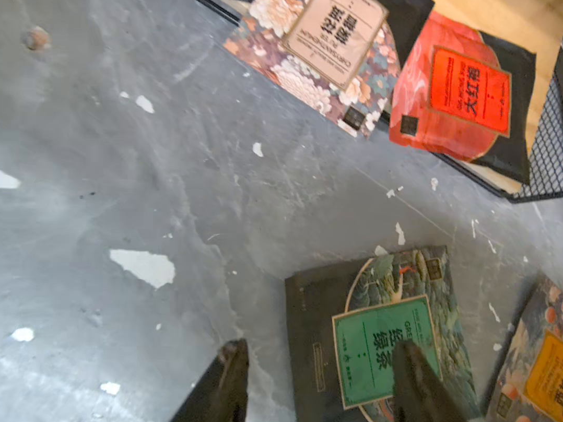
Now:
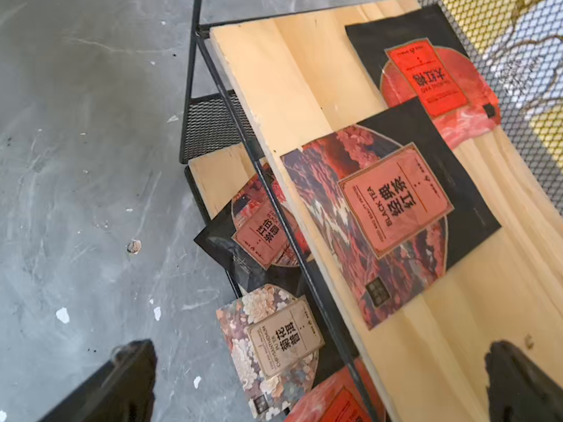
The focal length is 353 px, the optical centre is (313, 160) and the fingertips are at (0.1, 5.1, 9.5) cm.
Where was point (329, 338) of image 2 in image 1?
[392, 1]
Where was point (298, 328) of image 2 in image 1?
[347, 7]
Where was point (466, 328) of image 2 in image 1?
out of view
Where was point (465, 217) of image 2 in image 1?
out of view
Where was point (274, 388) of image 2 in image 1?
[359, 92]
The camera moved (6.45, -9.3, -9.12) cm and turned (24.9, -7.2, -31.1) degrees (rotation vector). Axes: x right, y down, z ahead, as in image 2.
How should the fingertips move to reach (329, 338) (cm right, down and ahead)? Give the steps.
Match in image 1: (392, 1)
Lens distortion: small
With the camera's turn undone = (392, 1) rotated by (-24.9, 7.2, 31.1) degrees = (462, 227)
Disparity in x = 462 - 329 = 133 px
Pixels from centre = 462 - 313 = 149 px
Depth = (focal length * move right - pixels from centre * move ahead) / disparity = (353 * 6.45 - 149 * (-9.12)) / 133 = (2276.85 - (-1358.88)) / 133 = 3635.73 / 133 = 27.3 cm
Right of the camera ~ 1.2 cm
Down from the camera ~ 12.9 cm
From the fingertips = (right, down, depth) - fingertips = (1.2, 12.9, 27.3) - (0.1, 5.1, 9.5) = (1.1, 7.8, 17.8) cm
Between the fingers? no
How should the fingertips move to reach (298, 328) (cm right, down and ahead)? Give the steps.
Match in image 1: (347, 7)
Lens distortion: small
With the camera's turn undone = (347, 7) rotated by (-24.9, 7.2, 31.1) degrees = (419, 209)
Disparity in x = 419 - 298 = 121 px
Pixels from centre = 419 - 313 = 106 px
Depth = (focal length * move right - pixels from centre * move ahead) / disparity = (353 * 6.45 - 106 * (-9.12)) / 121 = (2276.85 - (-966.72)) / 121 = 3243.57 / 121 = 26.8 cm
Right of the camera ~ -1.1 cm
Down from the camera ~ 12.0 cm
From the fingertips = (right, down, depth) - fingertips = (-1.1, 12.0, 26.8) - (0.1, 5.1, 9.5) = (-1.2, 6.9, 17.3) cm
Between the fingers? no
